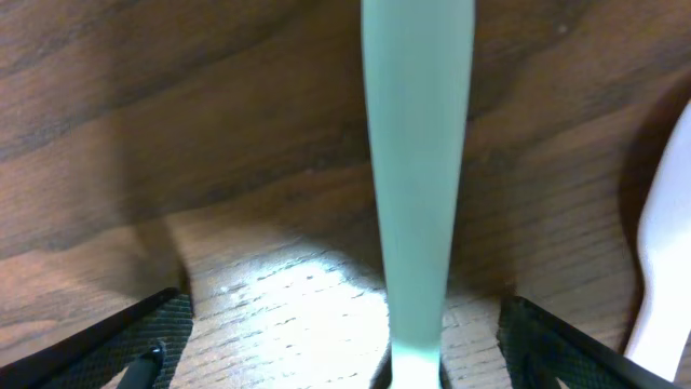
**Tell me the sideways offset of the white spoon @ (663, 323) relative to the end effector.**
Right by 8.7 cm

